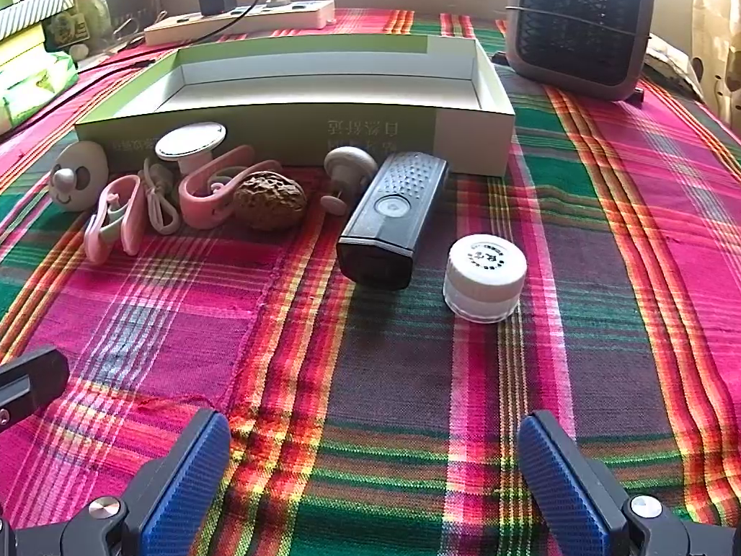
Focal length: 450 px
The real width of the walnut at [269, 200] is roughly 3 centimeters.
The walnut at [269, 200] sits 17 centimeters from the camera.
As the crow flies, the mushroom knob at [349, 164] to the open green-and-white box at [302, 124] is 4 centimeters.
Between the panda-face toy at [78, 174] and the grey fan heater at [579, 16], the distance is 36 centimeters.
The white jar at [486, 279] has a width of 3 centimeters.
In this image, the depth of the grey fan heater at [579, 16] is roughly 26 centimeters.
